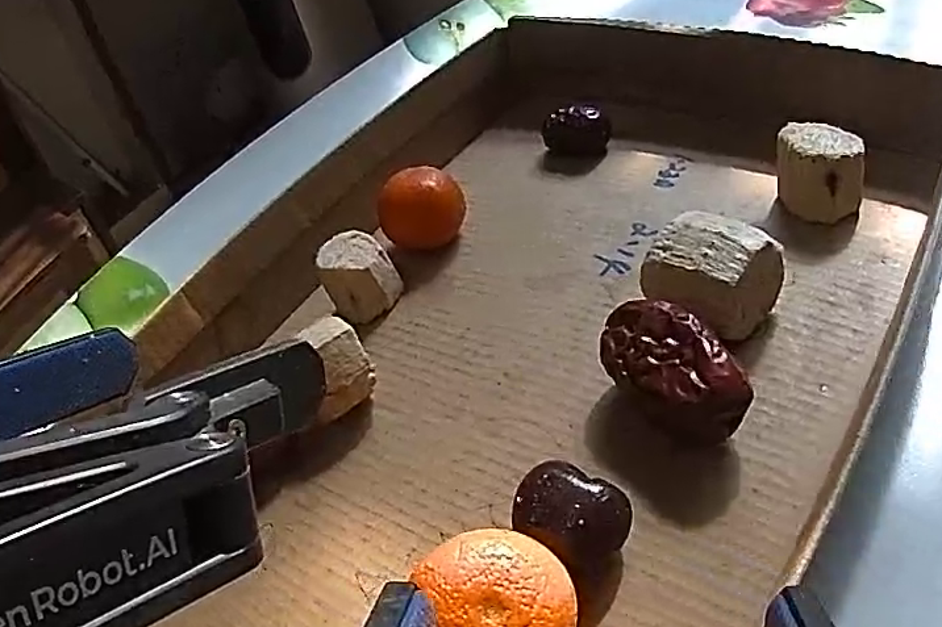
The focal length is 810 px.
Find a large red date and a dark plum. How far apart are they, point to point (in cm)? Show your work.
Large red date: pixel (676, 372), depth ≈ 19.3 cm
Dark plum: pixel (571, 513), depth ≈ 17.4 cm
Gap across the image ≈ 4.0 cm
Depth gap = 19.3 - 17.4 = 1.9 cm
Total distance = √(gap across the image² + depth gap²) = √(4.0² + 1.9²) = 4.4 cm
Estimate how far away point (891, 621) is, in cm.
16.6
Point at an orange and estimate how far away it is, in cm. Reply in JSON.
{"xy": [496, 615], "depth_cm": 15.2}
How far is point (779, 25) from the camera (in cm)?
36.9
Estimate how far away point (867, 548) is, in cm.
17.9
